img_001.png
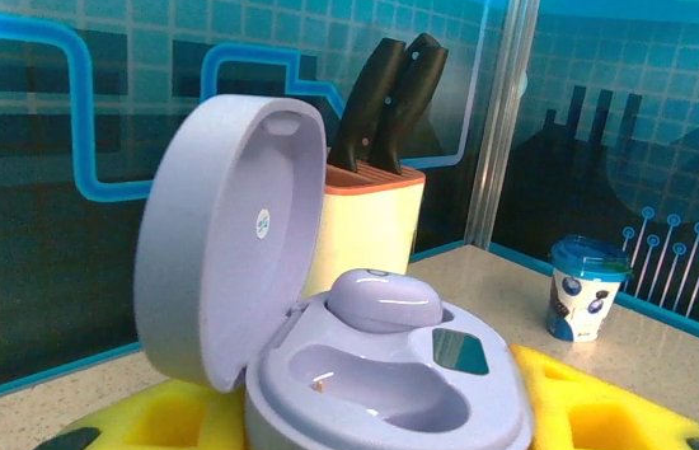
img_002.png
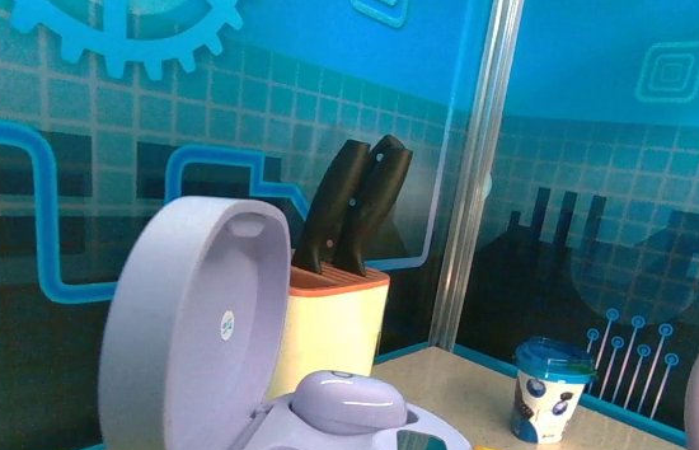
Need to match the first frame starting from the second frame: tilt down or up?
down

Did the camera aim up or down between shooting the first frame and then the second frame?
up

